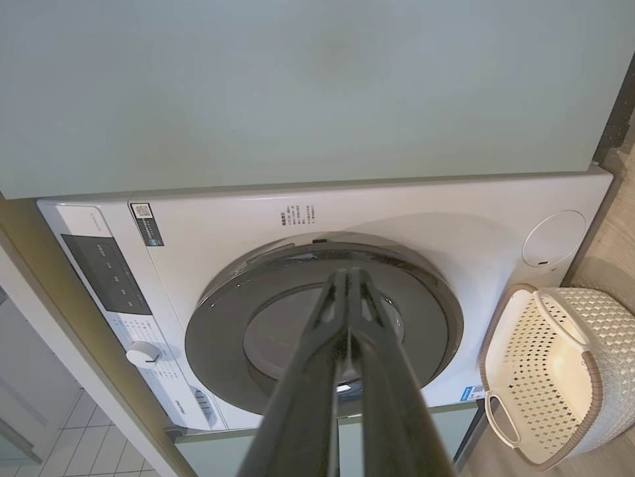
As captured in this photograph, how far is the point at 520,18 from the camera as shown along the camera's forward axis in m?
0.31

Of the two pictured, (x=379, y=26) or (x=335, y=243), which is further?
(x=335, y=243)

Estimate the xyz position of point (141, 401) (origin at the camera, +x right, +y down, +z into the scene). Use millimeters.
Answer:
(-379, 353, 727)

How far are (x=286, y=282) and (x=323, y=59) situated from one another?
282mm

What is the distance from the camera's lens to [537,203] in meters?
0.43

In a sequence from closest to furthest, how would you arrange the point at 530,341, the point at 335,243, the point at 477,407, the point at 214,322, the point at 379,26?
the point at 379,26
the point at 335,243
the point at 214,322
the point at 530,341
the point at 477,407

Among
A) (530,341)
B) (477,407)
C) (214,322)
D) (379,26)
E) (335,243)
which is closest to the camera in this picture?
(379,26)

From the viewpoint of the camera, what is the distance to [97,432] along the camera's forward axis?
167.0cm

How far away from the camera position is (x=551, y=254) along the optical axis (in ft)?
1.61

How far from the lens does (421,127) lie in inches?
14.57

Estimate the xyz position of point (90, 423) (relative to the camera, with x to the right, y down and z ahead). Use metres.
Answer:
(-1.152, 0.943, 1.710)

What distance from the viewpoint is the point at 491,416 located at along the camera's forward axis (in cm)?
56.4

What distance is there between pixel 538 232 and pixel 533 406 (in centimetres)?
34.8

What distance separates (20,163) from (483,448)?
1256 mm

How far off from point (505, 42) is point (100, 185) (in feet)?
1.58

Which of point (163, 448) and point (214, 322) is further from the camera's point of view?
point (163, 448)

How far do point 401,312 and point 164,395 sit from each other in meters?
0.50

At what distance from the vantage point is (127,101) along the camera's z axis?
344mm

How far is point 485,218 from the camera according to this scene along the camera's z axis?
44.6 cm

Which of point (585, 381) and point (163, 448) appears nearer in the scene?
point (585, 381)

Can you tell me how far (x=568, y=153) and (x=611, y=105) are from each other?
0.242ft

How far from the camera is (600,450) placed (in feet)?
1.59

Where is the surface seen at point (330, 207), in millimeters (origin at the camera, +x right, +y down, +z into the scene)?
(17, -40, 423)
